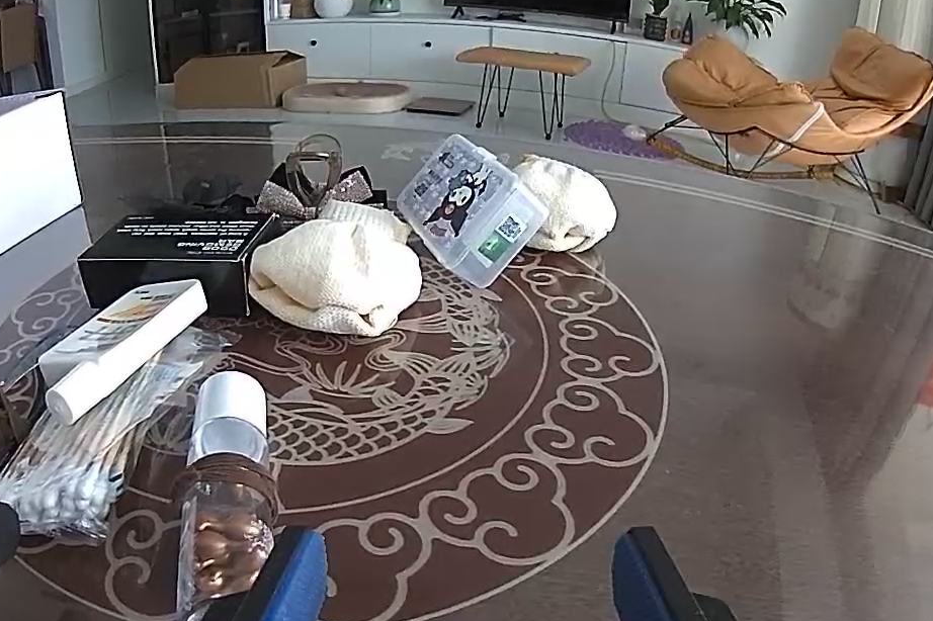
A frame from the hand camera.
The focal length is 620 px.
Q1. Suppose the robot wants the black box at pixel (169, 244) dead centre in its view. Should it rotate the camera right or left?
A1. left

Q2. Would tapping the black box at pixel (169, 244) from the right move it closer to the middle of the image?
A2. no

